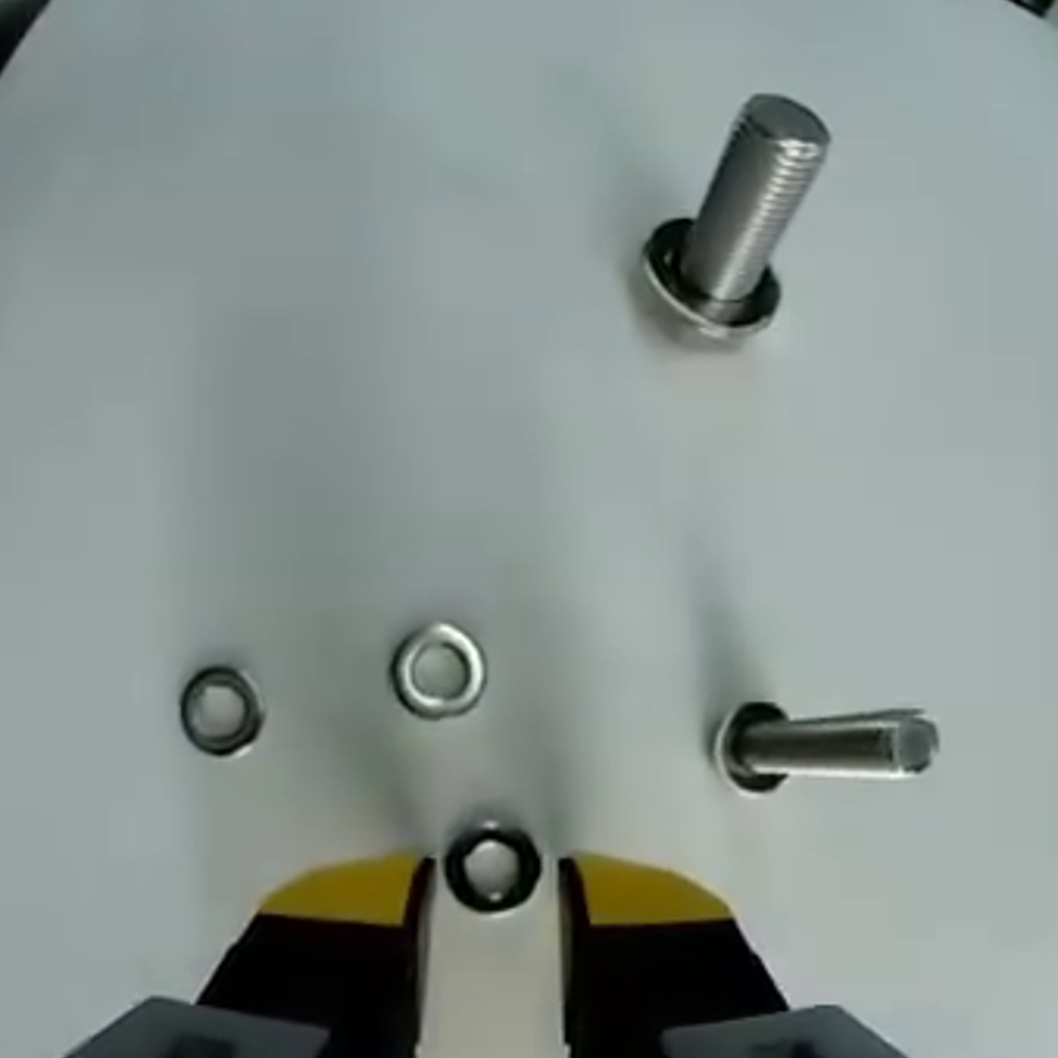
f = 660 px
Taking error as where the robot ended minus where it should be, in image x increasing rightward: if it should be at the large bolt located at (706,260) but ended at the small washer located at (435,641), is the error negative or positive?
(A) positive (B) negative
B
Suppose the large bolt located at (706,260) is rotated so it points at the small washer located at (435,641). Does it then point right or left in the camera's view?
(A) right (B) left
B
Which of the small washer located at (435,641) or the large bolt located at (706,260) would a wiper moving downward from the image's top border reach sooner?
(A) the small washer (B) the large bolt
B
If the items were numbered upward starting from the bottom of the picture, which of the small washer located at (435,641) or the large bolt located at (706,260) gets the larger number?
(A) the small washer (B) the large bolt
B
